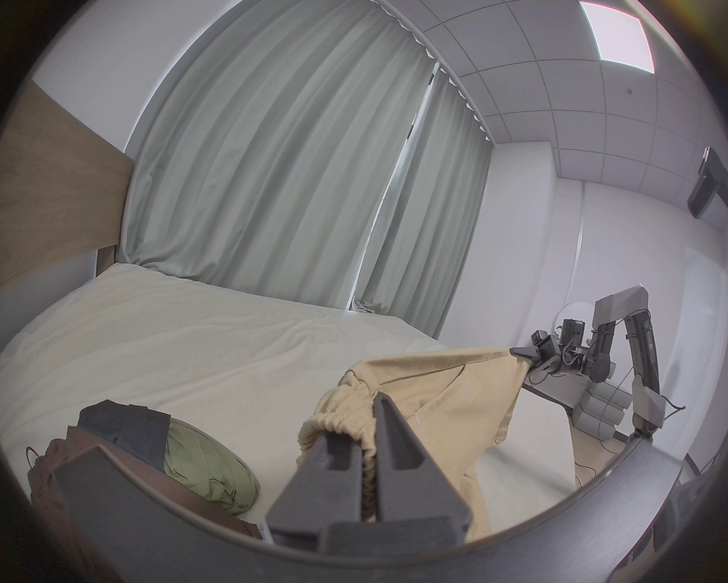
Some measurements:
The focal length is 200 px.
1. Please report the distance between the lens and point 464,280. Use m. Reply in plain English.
Estimated at 2.13 meters.
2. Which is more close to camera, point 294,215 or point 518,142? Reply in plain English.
It looks like point 294,215 is nearer.
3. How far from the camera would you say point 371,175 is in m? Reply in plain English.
Estimated at 1.21 meters.
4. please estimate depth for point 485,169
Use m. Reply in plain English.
Close to 1.98 meters.
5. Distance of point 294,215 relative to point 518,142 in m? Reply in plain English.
Best guess: 2.95 meters.
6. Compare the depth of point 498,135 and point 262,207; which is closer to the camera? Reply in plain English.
The nearer one is point 262,207.
